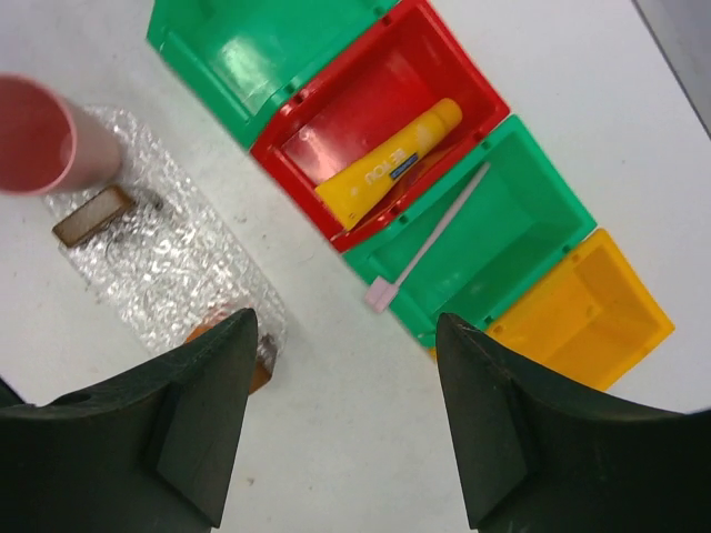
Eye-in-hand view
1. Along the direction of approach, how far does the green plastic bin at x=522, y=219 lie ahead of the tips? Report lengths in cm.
About 23 cm.
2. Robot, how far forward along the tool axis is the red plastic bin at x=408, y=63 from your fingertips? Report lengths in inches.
About 13 in.
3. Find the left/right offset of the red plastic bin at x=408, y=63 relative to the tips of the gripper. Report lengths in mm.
Right: 54 mm.
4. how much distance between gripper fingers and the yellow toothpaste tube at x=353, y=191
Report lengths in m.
About 0.24 m.
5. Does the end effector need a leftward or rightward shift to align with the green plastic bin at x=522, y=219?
Right.
